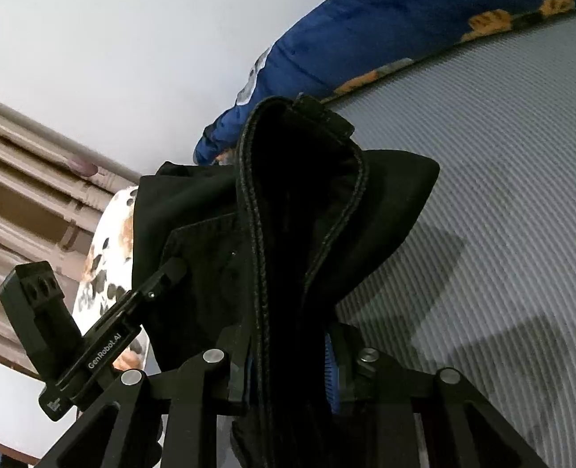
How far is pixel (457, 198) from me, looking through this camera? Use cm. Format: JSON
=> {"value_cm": 17.1}
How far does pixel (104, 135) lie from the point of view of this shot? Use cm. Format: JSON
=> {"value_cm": 72.0}
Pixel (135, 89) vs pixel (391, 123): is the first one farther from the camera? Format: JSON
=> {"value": true}
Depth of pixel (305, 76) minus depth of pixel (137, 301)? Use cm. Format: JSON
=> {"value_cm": 11.3}
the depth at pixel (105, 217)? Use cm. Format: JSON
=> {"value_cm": 77.6}
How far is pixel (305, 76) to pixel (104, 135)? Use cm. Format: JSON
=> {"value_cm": 77.3}
